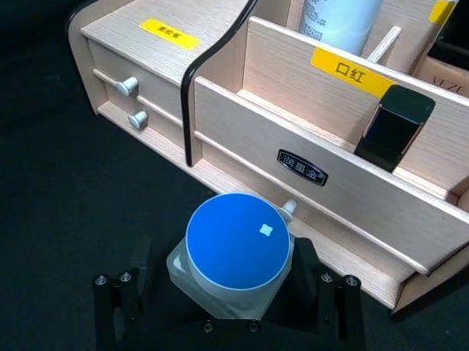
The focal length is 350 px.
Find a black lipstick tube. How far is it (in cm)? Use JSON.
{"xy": [394, 128], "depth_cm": 15.0}
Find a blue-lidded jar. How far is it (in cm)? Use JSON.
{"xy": [237, 243], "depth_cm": 17.7}
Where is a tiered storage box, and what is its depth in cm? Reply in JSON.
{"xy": [147, 11], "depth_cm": 27.5}
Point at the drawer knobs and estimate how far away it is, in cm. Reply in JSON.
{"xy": [128, 86], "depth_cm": 25.0}
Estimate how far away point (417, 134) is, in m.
0.146
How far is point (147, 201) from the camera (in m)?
0.255
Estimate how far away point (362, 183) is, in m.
0.171
